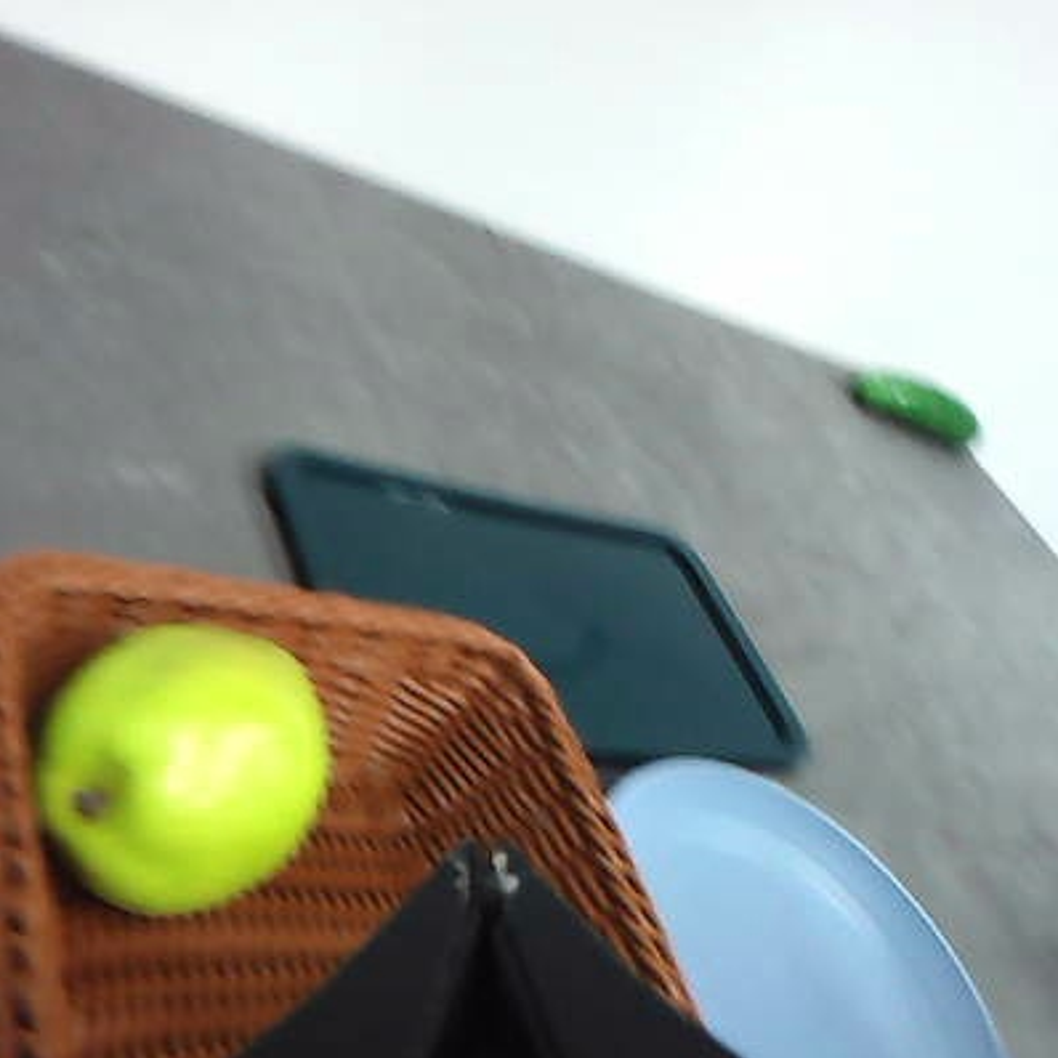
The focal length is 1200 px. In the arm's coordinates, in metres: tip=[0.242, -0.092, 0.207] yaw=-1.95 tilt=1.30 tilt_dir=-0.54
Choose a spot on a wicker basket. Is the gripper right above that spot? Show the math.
Wicker basket: pixel (107, 1008)
Where the gripper would land: below the image
Error right in the image ≈ -0.001 m
Error up in the image ≈ 0.093 m
Image right, in the arm's axes = (cos(yaw), sin(yaw)) = (cos(-1.95), sin(-1.95)) = (-0.370, -0.929)
Image up, in the arm's axes = (-sin(yaw), cos(yaw)) = (0.929, -0.370)
Move = error right × image right + error up × image up = -0.001 × (-0.370, -0.929) + 0.093 × (0.929, -0.370) = (0.087, -0.033) m
New position = tip + move = (0.242, -0.092) + (0.087, -0.033) = (0.329, -0.125) m
Length of the move = √(0.087² + (-0.033)²) = 0.093 m
Lined up (within 0.02 m)? 0.093 ≥ 0.02, so no
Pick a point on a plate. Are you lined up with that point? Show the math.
Plate: pixel (817, 963)
Where the gripper would land: below the image
Error right in the image ≈ 0.275 m
Error up in the image ≈ 0.220 m
Image right, in the arm's axes = (cos(yaw), sin(yaw)) = (cos(-1.95), sin(-1.95)) = (-0.370, -0.929)
Image up, in the arm's axes = (-sin(yaw), cos(yaw)) = (0.929, -0.370)
Move = error right × image right + error up × image up = 0.275 × (-0.370, -0.929) + 0.220 × (0.929, -0.370) = (0.103, -0.337) m
New position = tip + move = (0.242, -0.092) + (0.103, -0.337) = (0.345, -0.429) m
Length of the move = √(0.103² + (-0.337)²) = 0.352 m
Lined up (within 0.02 m)? 0.352 ≥ 0.02, so no
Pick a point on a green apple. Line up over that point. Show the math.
Green apple: pixel (184, 742)
Where the gripper would land: below the image
Error right in the image ≈ -0.014 m
Error up in the image ≈ 0.121 m
Image right, in the arm's axes = (cos(yaw), sin(yaw)) = (cos(-1.95), sin(-1.95)) = (-0.370, -0.929)
Image up, in the arm's axes = (-sin(yaw), cos(yaw)) = (0.929, -0.370)
Move = error right × image right + error up × image up = -0.014 × (-0.370, -0.929) + 0.121 × (0.929, -0.370) = (0.118, -0.032) m
New position = tip + move = (0.242, -0.092) + (0.118, -0.032) = (0.360, -0.124) m
Length of the move = √(0.118² + (-0.032)²) = 0.122 m
Lined up to begin with (within 0.02 m)? 0.122 ≥ 0.02, so no
